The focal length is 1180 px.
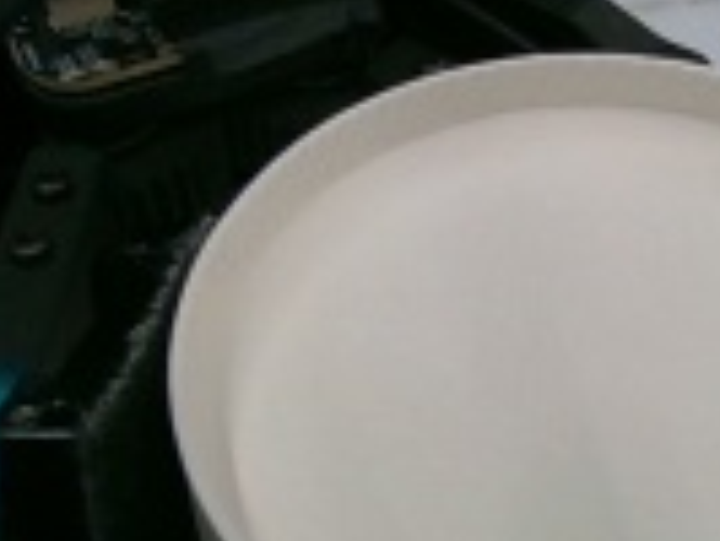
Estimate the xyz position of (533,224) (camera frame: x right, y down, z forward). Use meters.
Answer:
(0.012, -0.003, 0.082)

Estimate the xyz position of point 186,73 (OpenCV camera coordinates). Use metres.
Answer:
(-0.022, -0.025, 0.157)

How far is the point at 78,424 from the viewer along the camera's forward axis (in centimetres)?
7.2

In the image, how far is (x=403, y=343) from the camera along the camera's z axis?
7.9 cm

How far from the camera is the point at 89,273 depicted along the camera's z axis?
0.136 metres

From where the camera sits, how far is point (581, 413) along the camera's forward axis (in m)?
0.074

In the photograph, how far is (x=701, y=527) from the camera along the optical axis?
0.223ft

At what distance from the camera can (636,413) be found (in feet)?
0.242

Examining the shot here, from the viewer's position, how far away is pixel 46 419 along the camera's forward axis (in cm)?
7.2

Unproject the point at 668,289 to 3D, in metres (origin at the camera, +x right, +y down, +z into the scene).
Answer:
(0.021, 0.001, 0.079)

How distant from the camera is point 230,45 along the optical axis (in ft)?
0.523

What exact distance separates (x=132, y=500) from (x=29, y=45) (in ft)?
0.309

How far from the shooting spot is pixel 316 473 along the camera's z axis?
0.074 m
